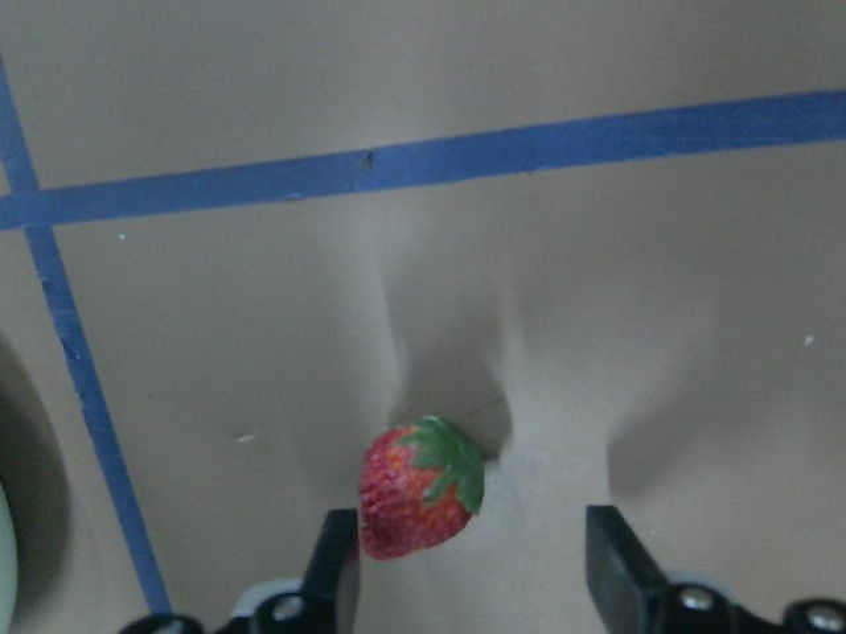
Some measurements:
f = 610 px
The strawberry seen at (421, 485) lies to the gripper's left.
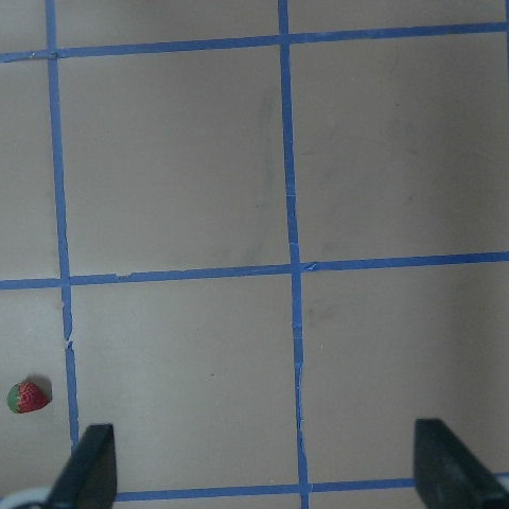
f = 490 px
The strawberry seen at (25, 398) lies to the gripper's left.
